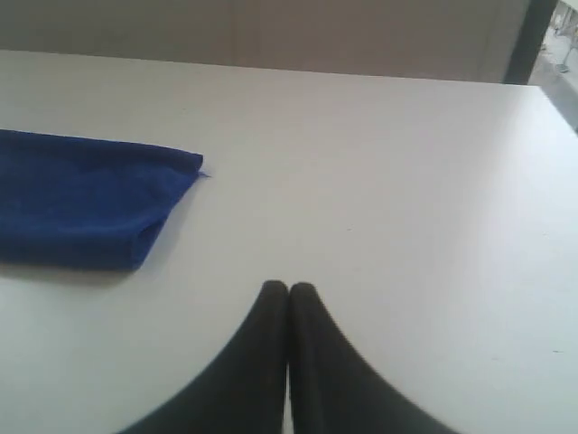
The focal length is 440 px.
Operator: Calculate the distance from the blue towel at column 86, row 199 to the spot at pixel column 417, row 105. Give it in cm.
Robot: Roughly 43.3 cm in a straight line.
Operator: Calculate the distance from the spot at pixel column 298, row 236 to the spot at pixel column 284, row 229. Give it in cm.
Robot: Roughly 1.6 cm in a straight line.
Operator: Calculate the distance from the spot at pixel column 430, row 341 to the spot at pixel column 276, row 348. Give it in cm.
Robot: Roughly 24.4 cm in a straight line.
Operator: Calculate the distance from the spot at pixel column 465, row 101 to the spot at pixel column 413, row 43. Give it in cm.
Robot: Roughly 50.1 cm in a straight line.
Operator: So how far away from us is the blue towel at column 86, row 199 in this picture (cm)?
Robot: Maybe 42.7 cm.
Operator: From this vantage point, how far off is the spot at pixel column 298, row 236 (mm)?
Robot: Roughly 388 mm.
